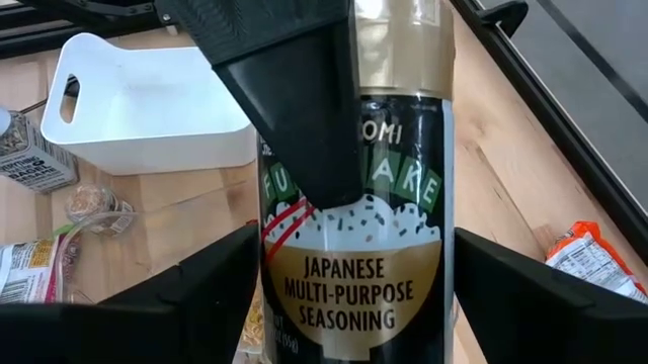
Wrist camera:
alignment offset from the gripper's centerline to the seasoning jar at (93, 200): Left: 22.1 centimeters; down: 6.3 centimeters.
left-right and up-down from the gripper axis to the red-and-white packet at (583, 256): Right: 23.9 centimeters; down: 12.0 centimeters.
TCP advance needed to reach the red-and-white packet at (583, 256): 17.4 centimeters.
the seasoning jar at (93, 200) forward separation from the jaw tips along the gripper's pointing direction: 17.6 centimeters.
